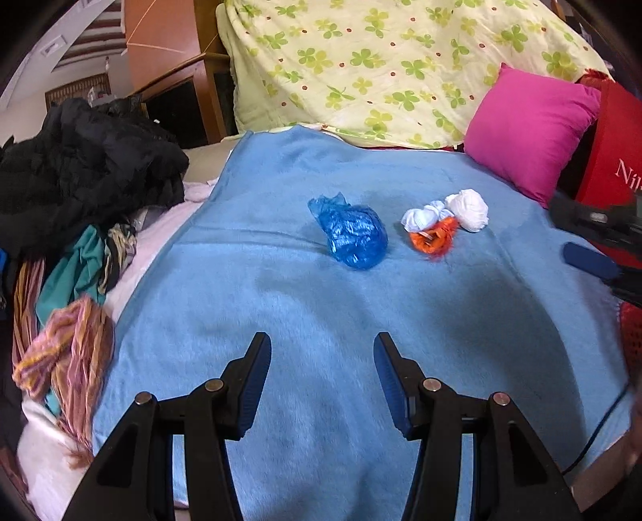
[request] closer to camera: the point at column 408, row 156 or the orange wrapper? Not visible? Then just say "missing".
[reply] The orange wrapper.
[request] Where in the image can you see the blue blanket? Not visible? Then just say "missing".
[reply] column 280, row 280
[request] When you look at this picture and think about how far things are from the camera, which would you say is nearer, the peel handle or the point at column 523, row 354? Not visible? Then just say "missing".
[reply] missing
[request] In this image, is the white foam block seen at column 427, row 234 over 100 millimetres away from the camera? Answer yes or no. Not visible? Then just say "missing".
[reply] missing
